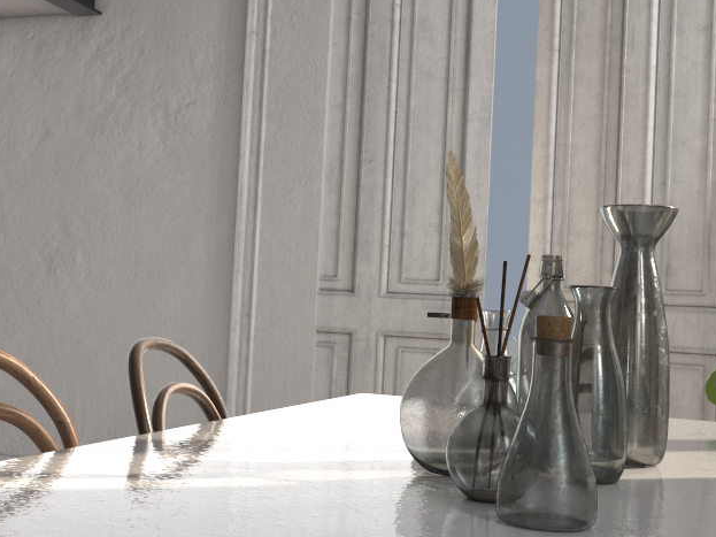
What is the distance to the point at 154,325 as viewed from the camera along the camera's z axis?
5036 mm

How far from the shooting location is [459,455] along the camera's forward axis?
1.14 metres

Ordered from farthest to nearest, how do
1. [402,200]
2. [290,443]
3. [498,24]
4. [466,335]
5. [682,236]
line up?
1. [498,24]
2. [402,200]
3. [682,236]
4. [290,443]
5. [466,335]

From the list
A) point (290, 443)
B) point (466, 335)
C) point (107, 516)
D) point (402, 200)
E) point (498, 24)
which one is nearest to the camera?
point (107, 516)

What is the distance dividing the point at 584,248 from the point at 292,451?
3461mm

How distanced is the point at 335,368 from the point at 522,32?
4086 centimetres

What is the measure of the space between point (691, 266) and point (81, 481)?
3684 mm

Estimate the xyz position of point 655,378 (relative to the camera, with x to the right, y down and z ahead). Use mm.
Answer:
(432, 160, 1500)

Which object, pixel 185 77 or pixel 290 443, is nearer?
pixel 290 443

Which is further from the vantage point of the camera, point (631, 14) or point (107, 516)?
point (631, 14)

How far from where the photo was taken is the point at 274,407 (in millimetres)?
4810

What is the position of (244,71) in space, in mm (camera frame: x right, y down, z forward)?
(-550, -948, 4899)

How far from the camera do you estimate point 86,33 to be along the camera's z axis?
526cm

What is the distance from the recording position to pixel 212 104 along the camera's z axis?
16.4ft

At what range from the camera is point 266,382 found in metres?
4.83

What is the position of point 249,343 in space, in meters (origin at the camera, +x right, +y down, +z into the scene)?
(-0.52, 0.36, 4.85)

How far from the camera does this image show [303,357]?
188 inches

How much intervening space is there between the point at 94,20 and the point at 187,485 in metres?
4.54

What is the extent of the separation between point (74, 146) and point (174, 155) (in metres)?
0.59

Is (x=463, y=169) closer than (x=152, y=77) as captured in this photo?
Yes

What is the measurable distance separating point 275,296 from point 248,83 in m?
1.04

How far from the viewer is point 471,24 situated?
182 inches

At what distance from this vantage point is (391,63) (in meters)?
4.74
